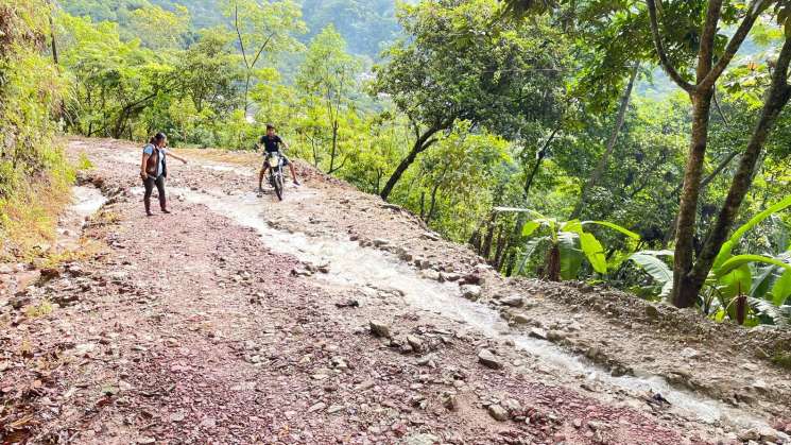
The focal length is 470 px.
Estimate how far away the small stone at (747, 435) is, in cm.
331.2
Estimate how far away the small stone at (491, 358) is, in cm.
438.3
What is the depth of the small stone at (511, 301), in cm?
592.6
